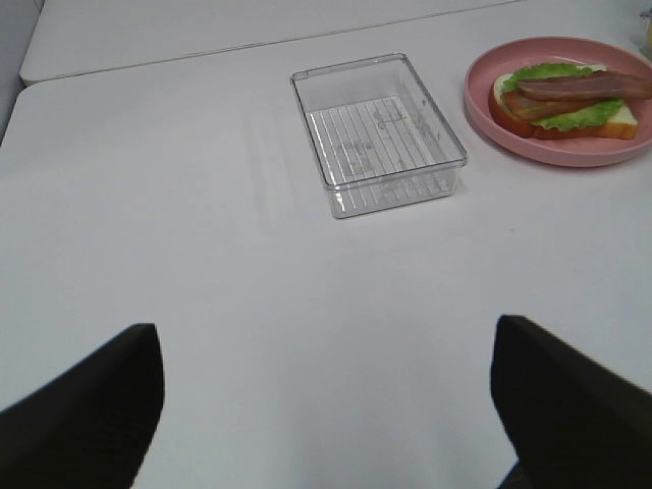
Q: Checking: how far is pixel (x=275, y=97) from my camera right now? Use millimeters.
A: 615 millimetres.
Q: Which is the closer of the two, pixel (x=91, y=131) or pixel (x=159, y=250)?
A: Pixel (x=159, y=250).
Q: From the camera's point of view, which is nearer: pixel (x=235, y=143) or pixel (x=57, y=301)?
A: Pixel (x=57, y=301).
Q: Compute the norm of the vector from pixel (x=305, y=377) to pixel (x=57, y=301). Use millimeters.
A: 228 millimetres.
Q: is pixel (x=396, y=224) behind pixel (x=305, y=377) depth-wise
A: Yes.
